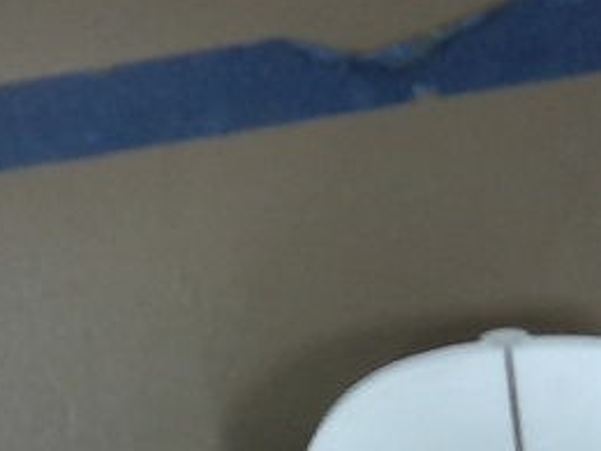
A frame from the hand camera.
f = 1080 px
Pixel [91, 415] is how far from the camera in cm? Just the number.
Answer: 14.3
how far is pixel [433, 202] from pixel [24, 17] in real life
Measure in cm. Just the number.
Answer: 5.3
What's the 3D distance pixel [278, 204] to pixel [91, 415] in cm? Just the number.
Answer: 3.8
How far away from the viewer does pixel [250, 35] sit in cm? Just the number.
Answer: 13.0
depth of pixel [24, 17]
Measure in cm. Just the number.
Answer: 13.3
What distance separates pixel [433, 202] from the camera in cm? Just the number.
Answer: 13.2
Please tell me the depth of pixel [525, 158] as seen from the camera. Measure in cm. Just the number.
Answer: 13.0
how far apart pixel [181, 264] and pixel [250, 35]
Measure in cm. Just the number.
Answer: 3.0
